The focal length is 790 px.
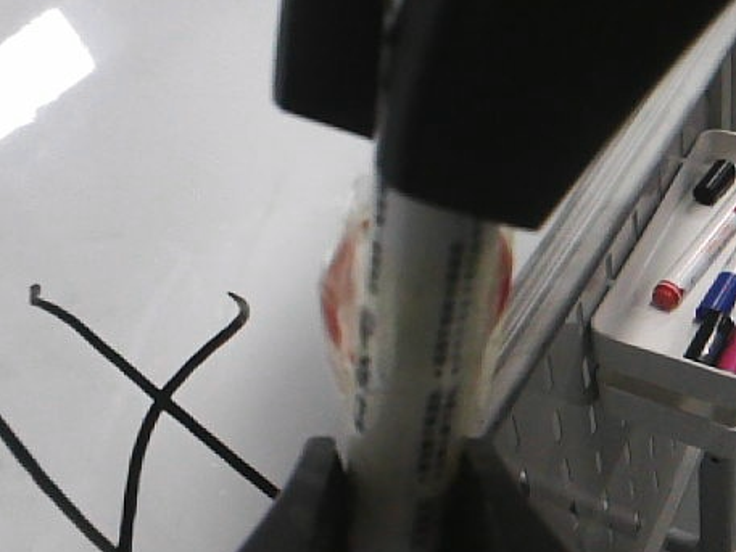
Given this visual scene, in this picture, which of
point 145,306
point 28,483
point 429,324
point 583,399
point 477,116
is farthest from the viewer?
point 583,399

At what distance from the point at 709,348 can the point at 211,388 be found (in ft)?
0.995

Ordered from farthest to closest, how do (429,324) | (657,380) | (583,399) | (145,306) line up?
1. (583,399)
2. (657,380)
3. (145,306)
4. (429,324)

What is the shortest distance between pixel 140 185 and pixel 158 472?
7.6 cm

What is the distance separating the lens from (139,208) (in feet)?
0.705

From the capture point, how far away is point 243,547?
83 mm

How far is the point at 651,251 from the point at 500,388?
0.942 feet

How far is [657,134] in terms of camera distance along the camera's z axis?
300 mm

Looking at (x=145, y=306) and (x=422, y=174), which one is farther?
(x=145, y=306)

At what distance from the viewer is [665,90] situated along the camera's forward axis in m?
0.315

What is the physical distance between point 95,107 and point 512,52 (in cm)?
17.8

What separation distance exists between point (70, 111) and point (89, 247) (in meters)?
0.039

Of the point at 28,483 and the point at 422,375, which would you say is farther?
the point at 28,483

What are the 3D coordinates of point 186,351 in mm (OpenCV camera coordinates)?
(-46, 19, 205)

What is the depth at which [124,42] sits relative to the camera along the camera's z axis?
23.2cm

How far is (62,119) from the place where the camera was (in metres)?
0.216

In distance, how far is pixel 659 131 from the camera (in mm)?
301

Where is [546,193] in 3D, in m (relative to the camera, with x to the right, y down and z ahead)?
(0.017, -0.008, 0.076)

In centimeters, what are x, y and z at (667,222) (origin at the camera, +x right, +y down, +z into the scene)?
(18.9, -3.4, 49.6)

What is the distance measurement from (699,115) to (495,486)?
1.612ft

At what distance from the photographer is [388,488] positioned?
0.105m

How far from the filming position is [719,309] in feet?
1.404

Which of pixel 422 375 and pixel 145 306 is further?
pixel 145 306
